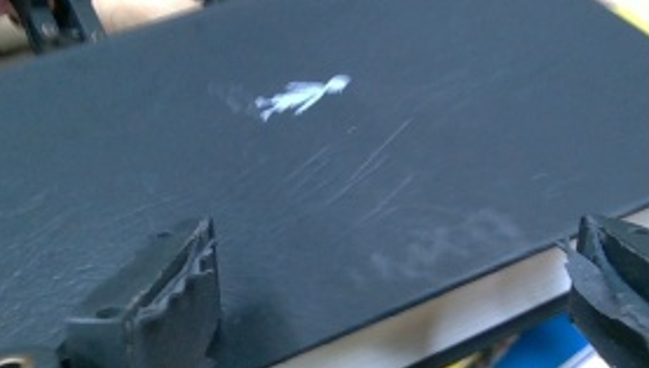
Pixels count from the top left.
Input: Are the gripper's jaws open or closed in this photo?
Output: Open
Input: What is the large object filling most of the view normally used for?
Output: Reading or writing in
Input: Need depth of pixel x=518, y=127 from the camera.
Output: About 15.5cm.
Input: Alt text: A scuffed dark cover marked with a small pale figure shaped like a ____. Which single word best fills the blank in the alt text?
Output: Person
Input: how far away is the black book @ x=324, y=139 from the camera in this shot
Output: About 15.9cm.
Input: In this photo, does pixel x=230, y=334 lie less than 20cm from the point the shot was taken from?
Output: Yes.
